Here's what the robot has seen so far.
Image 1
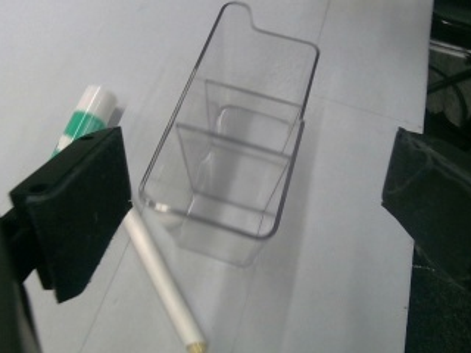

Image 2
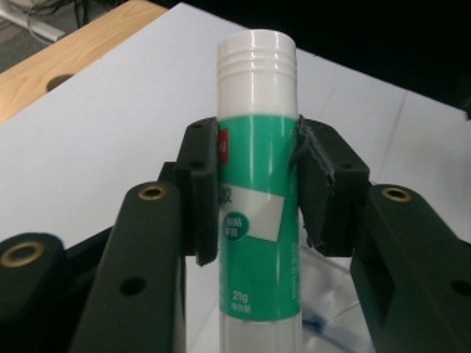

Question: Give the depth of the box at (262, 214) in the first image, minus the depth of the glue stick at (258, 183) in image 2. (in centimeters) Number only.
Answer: 13.8

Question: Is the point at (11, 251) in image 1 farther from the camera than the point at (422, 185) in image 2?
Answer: Nope.

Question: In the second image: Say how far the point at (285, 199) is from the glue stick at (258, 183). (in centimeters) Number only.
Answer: 1.1

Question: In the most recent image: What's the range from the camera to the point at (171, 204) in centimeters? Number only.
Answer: 7.5

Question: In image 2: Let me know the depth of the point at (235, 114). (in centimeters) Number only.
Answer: 10.6

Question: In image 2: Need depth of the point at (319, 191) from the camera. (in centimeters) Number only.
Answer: 8.8

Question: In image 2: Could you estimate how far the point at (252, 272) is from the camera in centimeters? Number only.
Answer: 9.8

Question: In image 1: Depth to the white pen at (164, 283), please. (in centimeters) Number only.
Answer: 20.9

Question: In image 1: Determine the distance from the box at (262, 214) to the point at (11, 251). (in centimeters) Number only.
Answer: 18.9

